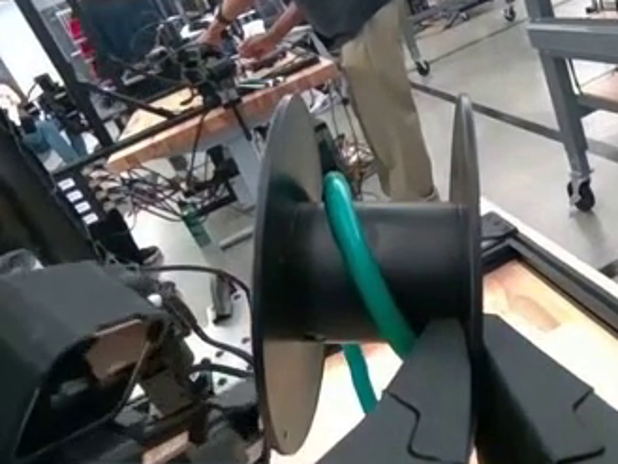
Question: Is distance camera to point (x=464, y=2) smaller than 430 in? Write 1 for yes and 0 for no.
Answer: 1

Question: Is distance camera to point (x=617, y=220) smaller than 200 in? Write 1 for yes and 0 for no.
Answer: 1

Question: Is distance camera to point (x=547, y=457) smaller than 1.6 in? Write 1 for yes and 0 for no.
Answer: 0

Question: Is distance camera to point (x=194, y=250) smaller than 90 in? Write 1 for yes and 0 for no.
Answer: 0

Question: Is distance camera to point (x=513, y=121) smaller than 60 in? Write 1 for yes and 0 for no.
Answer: 0

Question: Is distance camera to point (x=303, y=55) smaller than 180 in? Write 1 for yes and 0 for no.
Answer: 1

